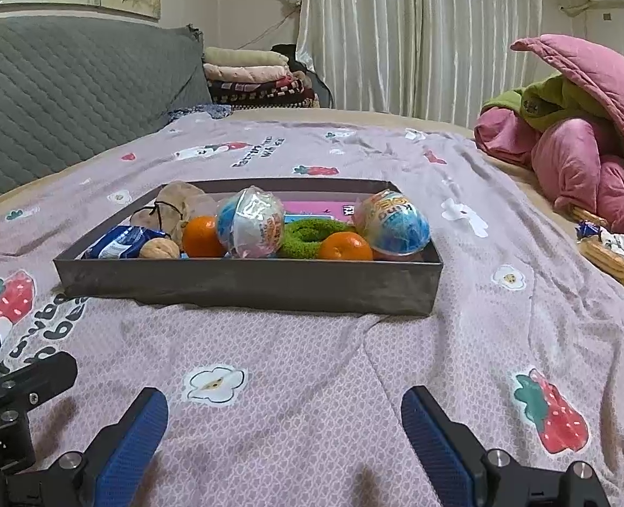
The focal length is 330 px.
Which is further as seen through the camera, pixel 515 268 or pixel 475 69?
pixel 475 69

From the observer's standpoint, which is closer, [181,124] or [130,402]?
[130,402]

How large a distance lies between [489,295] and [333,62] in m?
2.747

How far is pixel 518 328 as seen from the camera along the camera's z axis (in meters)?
0.201

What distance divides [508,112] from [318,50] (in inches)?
81.43

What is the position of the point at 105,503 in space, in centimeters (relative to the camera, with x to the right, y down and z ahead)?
(-4.8, 5.7, 4.9)

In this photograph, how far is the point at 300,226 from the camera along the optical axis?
28.9cm

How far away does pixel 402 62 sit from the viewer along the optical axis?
2.368 m

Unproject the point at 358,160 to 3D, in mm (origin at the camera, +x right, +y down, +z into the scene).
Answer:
(91, -183, 625)

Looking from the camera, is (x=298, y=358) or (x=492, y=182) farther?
(x=492, y=182)

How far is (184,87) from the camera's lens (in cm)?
146.6

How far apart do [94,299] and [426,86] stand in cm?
288.0

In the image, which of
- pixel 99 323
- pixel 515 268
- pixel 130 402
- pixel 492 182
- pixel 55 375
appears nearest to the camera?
pixel 55 375

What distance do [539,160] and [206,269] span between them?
0.751 m

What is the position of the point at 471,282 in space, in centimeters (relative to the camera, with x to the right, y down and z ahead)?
(13.7, 2.1, 25.9)

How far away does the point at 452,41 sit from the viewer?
2192 mm

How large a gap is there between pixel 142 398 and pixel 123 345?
0.107 m

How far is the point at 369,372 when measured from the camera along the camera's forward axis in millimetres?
172

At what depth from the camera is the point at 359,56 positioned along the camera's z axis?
2.418m

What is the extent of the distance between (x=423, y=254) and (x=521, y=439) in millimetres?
145

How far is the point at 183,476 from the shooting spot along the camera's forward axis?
110mm

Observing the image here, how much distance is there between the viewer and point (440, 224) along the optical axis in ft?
1.174

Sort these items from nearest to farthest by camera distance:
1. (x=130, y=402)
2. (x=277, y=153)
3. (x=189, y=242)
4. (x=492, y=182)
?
(x=130, y=402) < (x=189, y=242) < (x=492, y=182) < (x=277, y=153)
